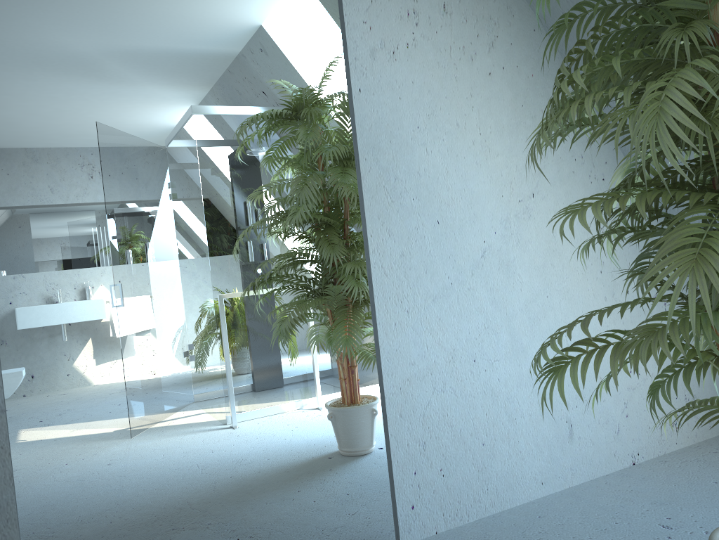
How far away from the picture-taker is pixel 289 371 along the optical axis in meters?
1.96

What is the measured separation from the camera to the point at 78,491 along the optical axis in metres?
1.68

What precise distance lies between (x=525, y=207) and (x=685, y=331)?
1.33m

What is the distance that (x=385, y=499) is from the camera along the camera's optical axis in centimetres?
209

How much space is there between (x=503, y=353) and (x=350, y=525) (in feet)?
2.70

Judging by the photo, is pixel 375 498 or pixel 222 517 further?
pixel 375 498

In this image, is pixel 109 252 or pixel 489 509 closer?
pixel 109 252

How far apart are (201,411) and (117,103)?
0.92 m

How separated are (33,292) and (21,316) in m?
0.07

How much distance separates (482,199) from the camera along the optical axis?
2.31m

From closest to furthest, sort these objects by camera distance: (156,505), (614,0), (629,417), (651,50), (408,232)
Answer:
(651,50) < (614,0) < (156,505) < (408,232) < (629,417)

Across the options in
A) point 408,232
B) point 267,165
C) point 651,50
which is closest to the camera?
point 651,50

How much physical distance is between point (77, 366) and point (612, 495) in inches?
75.4

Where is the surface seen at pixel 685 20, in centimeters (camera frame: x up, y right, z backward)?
(60, 78, -149)

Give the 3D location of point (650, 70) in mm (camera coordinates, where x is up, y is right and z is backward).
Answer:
(419, 612, -1310)

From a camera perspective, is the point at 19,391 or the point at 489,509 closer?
the point at 19,391

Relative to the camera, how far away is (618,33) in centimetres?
143

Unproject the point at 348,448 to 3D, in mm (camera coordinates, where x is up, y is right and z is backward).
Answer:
(-584, -36, -2043)

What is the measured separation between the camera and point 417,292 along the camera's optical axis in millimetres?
2167

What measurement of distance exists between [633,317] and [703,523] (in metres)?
0.88

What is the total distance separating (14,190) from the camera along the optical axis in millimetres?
1640

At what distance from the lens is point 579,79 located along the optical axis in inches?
48.1

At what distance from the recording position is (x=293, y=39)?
2014 millimetres
